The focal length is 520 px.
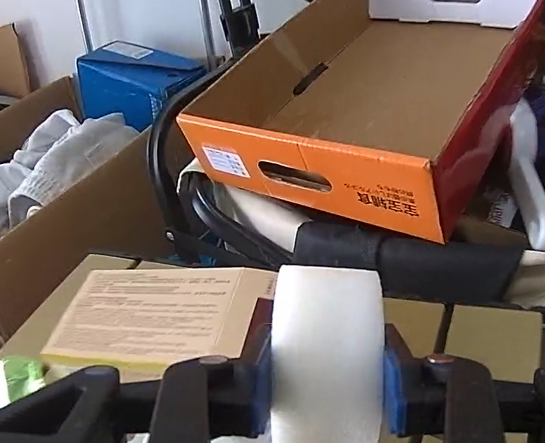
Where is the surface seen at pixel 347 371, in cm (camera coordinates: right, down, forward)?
(1.8, 3.6, 12.3)

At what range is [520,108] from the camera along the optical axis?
15.46 inches

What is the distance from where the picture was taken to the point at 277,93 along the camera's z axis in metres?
0.502

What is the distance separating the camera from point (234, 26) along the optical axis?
0.582 metres

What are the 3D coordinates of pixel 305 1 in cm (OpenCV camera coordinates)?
(4.4, -33.0, 73.5)

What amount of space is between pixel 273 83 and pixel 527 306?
32.1 centimetres

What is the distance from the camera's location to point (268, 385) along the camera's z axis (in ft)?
0.382

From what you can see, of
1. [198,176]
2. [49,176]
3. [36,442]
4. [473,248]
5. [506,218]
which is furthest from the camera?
[49,176]

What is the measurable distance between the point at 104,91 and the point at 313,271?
31.74 inches

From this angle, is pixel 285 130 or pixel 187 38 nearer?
pixel 285 130

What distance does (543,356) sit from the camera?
0.824 ft

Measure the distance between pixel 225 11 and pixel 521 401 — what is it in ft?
1.871

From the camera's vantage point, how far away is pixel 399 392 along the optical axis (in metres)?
0.099

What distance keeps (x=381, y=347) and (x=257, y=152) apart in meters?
0.266

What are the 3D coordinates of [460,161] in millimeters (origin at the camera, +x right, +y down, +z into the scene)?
(118, -38, 316)

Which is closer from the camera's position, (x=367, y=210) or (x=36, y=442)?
(x=36, y=442)

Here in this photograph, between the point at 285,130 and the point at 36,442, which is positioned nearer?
the point at 36,442

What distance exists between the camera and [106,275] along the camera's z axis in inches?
12.57

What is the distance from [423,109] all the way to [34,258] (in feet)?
1.314

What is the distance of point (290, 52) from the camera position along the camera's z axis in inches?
19.87

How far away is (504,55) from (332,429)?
0.322 meters

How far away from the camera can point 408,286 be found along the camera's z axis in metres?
0.348

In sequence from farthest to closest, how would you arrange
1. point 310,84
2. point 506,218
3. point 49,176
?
point 49,176, point 310,84, point 506,218
